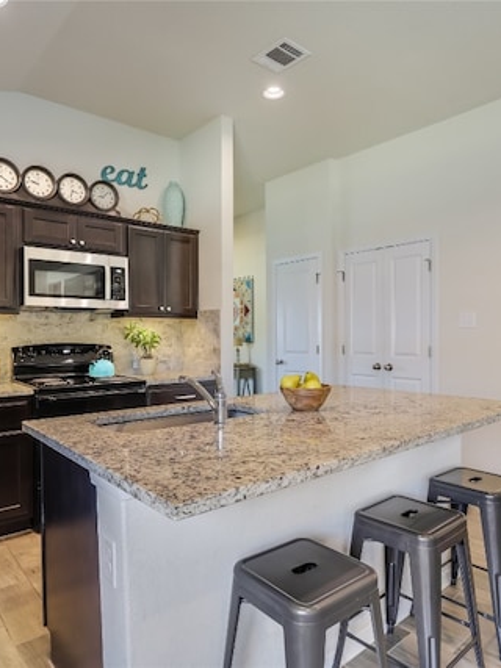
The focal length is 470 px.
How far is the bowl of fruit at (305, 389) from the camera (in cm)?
203.7
